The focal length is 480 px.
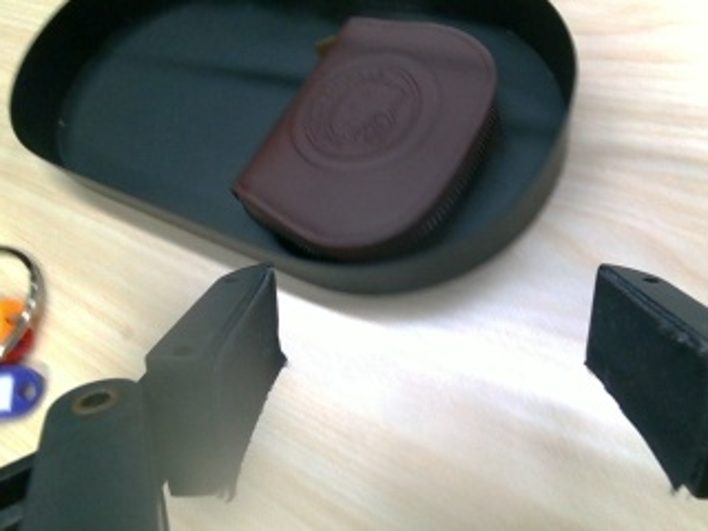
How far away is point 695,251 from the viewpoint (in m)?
0.16

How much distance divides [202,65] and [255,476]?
220 mm

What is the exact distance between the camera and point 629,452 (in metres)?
0.14

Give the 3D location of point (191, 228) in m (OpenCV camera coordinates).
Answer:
(-0.070, -0.016, 0.215)

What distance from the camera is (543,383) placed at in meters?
0.16

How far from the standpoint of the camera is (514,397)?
6.20 inches

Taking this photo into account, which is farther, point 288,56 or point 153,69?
point 153,69

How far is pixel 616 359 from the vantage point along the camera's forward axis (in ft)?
0.29

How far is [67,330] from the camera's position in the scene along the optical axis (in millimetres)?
230

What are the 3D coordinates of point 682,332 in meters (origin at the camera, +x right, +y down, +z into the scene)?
(0.051, 0.010, 0.070)

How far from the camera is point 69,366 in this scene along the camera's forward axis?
0.22 meters

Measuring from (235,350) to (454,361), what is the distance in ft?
0.35

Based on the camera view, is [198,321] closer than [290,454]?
Yes

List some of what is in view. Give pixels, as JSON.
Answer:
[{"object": "tray", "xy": [540, 167]}]

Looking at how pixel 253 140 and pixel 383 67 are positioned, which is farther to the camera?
pixel 253 140

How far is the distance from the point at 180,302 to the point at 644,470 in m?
0.19

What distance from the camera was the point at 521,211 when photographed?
161 millimetres

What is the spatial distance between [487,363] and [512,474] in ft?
0.12
